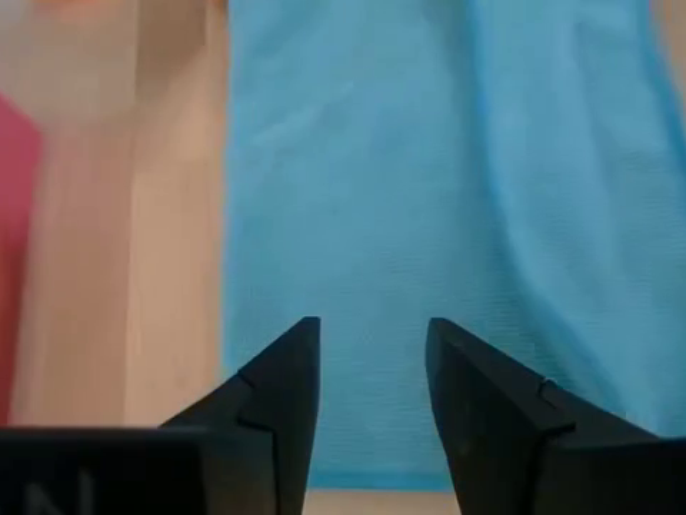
required lateral move for the teal-blue microfiber towel at 466,188: right
distance camera to the teal-blue microfiber towel at 466,188: 19 cm
